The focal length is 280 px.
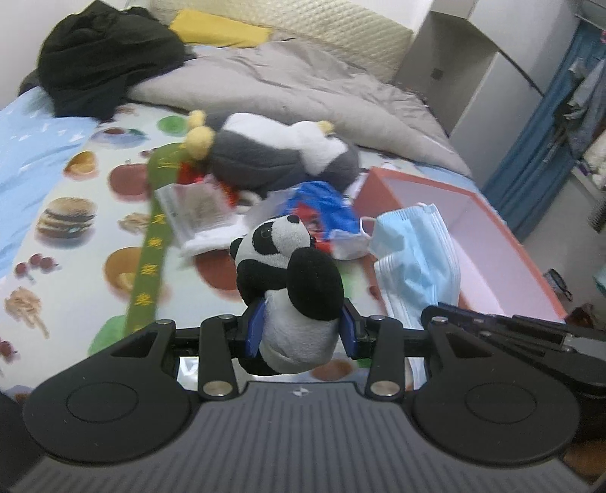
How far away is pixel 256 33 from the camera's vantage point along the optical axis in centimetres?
141.0

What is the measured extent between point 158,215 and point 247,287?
0.230 m

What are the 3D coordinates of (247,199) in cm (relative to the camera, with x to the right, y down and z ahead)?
(-8.3, -6.0, 42.3)

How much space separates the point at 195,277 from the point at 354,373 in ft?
0.711

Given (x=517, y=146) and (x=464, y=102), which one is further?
(x=517, y=146)

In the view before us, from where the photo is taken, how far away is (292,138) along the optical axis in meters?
0.454

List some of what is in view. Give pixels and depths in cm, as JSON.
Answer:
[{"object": "green embroidered strap", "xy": [151, 250], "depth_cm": 28.8}, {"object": "small panda plush", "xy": [291, 288], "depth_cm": 13.0}, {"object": "printed mat", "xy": [76, 242], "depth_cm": 27.8}, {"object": "large penguin plush", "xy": [272, 155], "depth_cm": 41.1}, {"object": "blue wrapper", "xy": [322, 209], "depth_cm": 39.9}]

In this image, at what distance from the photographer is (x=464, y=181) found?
95.3cm

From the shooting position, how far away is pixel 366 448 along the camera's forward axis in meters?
0.042

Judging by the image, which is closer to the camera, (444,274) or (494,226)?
(444,274)

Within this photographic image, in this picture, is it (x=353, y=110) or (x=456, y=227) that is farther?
(x=353, y=110)

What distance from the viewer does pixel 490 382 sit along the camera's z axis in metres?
0.054

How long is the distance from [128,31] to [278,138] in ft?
1.769

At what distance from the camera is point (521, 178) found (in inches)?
72.46

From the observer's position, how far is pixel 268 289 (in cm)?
14.8

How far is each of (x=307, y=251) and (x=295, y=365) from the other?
55 millimetres

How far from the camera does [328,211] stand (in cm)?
39.7

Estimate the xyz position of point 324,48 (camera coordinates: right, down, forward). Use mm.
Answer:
(152, -1297, 1625)
